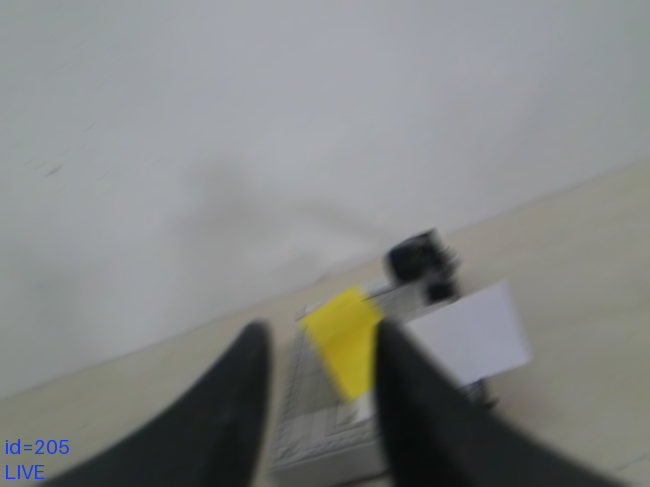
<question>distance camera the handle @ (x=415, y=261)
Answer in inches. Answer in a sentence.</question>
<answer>The z-distance from the camera to the handle @ (x=415, y=261) is 10.3 inches.</answer>
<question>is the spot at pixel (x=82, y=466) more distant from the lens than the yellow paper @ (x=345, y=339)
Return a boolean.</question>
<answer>False</answer>
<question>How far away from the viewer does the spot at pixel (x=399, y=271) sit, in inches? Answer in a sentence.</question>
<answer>Seen from the camera, the spot at pixel (x=399, y=271) lies at a depth of 10.2 inches.</answer>
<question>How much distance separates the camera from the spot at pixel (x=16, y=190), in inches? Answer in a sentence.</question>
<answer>From where the picture was taken, the spot at pixel (x=16, y=190) is about 28.6 inches away.</answer>
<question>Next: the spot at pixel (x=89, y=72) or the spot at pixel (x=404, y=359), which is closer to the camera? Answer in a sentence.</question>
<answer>When the spot at pixel (x=89, y=72) and the spot at pixel (x=404, y=359) are compared by distance to the camera, the closer is the spot at pixel (x=404, y=359).</answer>
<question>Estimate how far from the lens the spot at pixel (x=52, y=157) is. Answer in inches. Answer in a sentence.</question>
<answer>The camera is separated from the spot at pixel (x=52, y=157) by 27.5 inches.</answer>
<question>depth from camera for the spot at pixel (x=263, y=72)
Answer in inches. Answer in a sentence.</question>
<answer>The spot at pixel (x=263, y=72) sits 24.5 inches from the camera.</answer>
